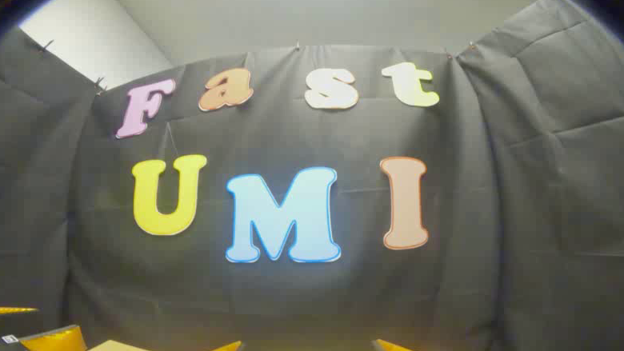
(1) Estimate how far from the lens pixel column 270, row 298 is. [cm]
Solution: 66.4 centimeters
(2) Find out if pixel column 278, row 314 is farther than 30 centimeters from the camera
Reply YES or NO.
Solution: YES
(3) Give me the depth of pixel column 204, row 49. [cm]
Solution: 169.7 centimeters
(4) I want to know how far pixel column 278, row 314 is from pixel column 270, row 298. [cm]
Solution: 6.2 centimeters
